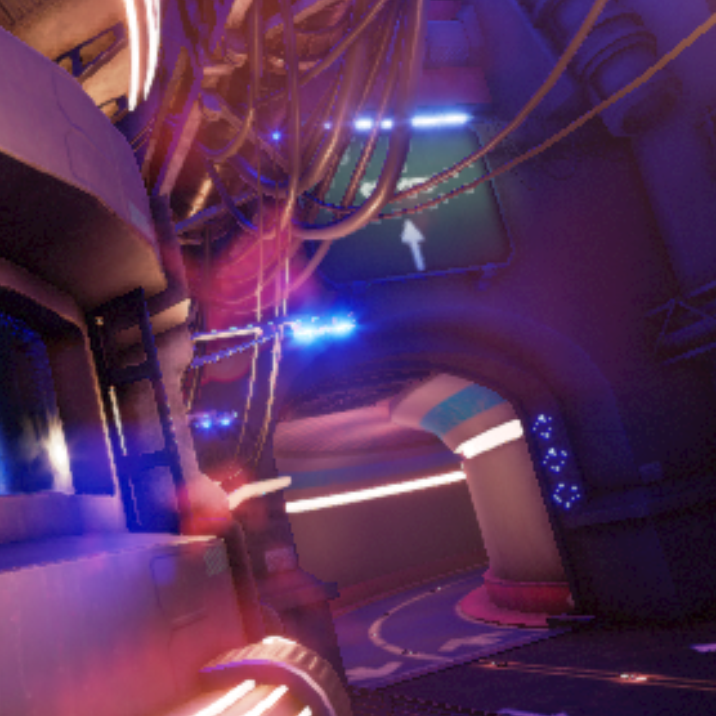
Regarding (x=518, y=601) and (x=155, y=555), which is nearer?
(x=155, y=555)

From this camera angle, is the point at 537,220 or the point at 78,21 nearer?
the point at 78,21

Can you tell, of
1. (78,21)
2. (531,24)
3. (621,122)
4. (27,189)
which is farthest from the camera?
(531,24)

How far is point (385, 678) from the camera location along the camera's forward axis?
30.0 meters

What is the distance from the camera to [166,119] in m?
12.2

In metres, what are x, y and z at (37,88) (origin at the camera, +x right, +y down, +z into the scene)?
(-1.47, -1.22, 3.64)

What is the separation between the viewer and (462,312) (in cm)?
3046

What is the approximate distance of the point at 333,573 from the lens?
62701mm

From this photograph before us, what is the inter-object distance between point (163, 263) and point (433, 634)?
3602 cm

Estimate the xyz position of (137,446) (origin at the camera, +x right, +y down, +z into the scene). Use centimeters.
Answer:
(-154, 62, 550)

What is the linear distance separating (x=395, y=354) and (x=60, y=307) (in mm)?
26951

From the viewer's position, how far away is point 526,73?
34.1 m

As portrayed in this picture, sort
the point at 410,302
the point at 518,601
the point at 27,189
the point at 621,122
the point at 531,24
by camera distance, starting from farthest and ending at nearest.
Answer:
the point at 518,601 → the point at 531,24 → the point at 621,122 → the point at 410,302 → the point at 27,189

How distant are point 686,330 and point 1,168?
30.9 meters

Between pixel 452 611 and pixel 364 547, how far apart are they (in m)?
22.0

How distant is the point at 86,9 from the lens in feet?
16.2

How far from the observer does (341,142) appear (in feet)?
29.1

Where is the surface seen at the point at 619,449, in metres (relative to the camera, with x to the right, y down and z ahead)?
(9.12, 3.42, 31.44)

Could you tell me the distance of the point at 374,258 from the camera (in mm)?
28160

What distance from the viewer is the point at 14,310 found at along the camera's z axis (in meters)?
4.11

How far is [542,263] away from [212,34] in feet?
78.6

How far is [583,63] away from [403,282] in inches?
421

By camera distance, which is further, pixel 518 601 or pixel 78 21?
pixel 518 601
